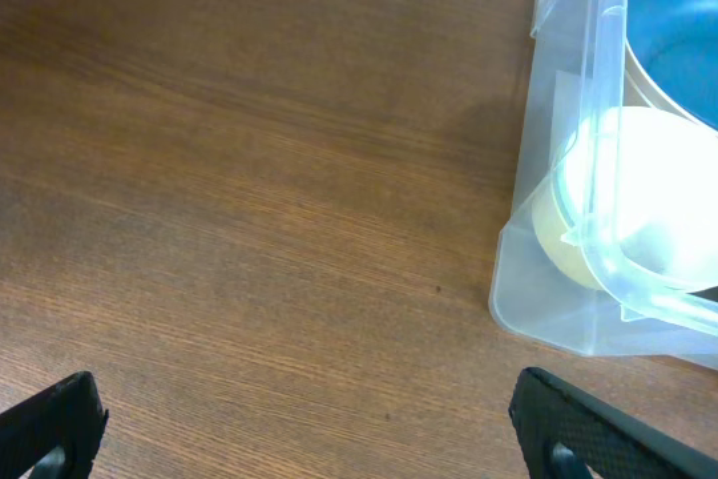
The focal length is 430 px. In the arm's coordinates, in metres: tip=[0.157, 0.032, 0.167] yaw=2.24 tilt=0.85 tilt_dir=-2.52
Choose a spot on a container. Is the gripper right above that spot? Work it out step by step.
Container: at (593, 201)
Going straight down, the gripper lands at: (292, 410)
Gap right in the picture ≈ 0.124 m
Gap up in the picture ≈ 0.081 m
Picture right, in the arm's axes = (cos(yaw), sin(yaw)) = (cos(2.24), sin(2.24)) = (-0.620, 0.784)
Picture up, in the arm's axes = (-sin(yaw), cos(yaw)) = (-0.784, -0.620)
Move = gap right × picture right + gap up × picture up = 0.124 × (-0.620, 0.784) + 0.081 × (-0.784, -0.620) = (-0.140, 0.047) m
Target = tip + move = (0.157, 0.032) + (-0.140, 0.047) = (0.017, 0.079) m
Distance to move = √((-0.140)² + 0.047²) = 0.148 m
Lined up (within 0.02 m)? 0.148 ≥ 0.02, so no
